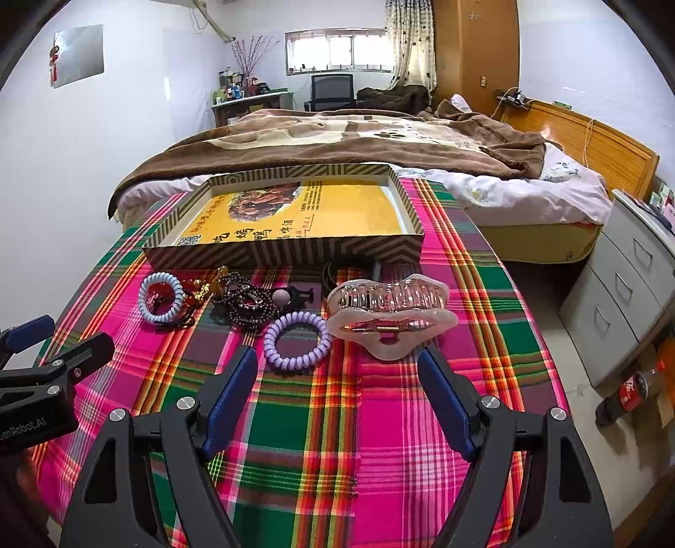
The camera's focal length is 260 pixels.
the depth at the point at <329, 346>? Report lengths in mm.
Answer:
Roughly 186 mm from the viewpoint.
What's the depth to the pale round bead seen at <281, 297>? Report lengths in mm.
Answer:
Depth: 216 mm.
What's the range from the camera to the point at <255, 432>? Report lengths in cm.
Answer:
The depth is 14.3 cm.
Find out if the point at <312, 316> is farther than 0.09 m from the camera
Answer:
yep
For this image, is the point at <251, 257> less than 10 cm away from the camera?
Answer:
nope
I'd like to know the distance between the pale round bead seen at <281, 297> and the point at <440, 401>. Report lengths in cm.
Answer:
They're about 15.8 cm apart.
